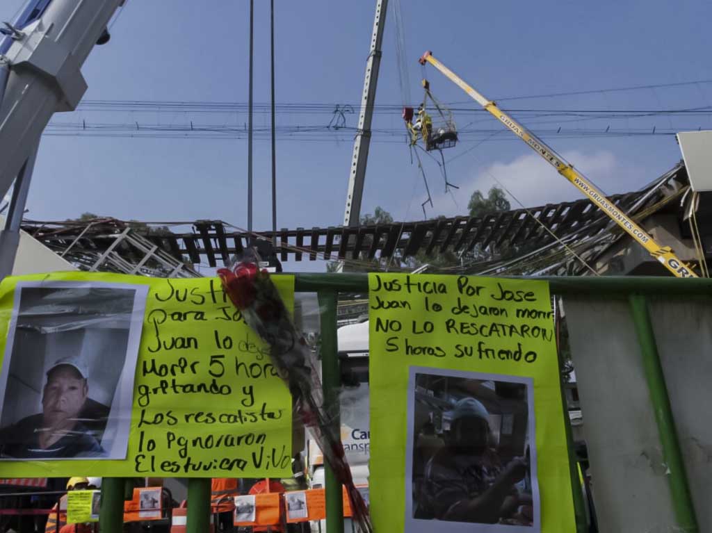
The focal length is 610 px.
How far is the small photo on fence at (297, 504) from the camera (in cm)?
553.9
